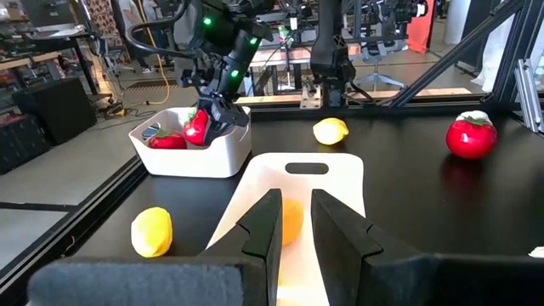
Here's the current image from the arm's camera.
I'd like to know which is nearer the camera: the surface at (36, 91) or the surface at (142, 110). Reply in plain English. Comparing the surface at (36, 91) and the surface at (142, 110), the smaller distance from the camera belongs to the surface at (36, 91).
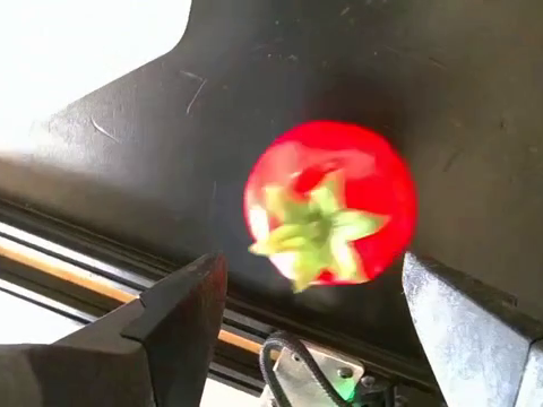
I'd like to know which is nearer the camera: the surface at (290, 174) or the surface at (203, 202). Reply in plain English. Comparing the surface at (290, 174) and the surface at (203, 202), the smaller distance from the camera belongs to the surface at (290, 174).
